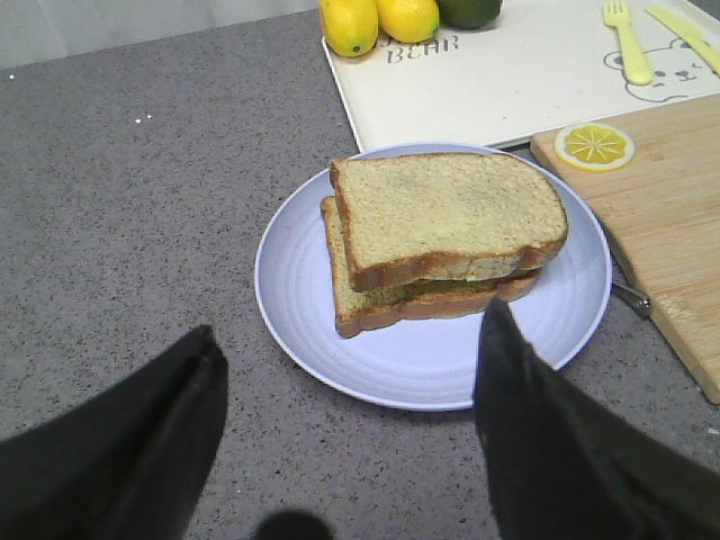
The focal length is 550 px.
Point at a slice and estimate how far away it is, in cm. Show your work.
Location: (425, 216)
Edge pixels: (343, 226), (561, 206)
Size in the image = √((561 - 343)² + (226 - 206)²) = 219 px
Actual size ≈ 13.9 cm
Depth = focal length × actual size / size in the image = 550 × 13.9 / 219 = 34.9 cm
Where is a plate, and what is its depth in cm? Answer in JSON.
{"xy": [411, 365], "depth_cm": 33.4}
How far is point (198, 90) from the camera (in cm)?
59.5
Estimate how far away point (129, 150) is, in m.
0.531
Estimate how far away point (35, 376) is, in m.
0.362
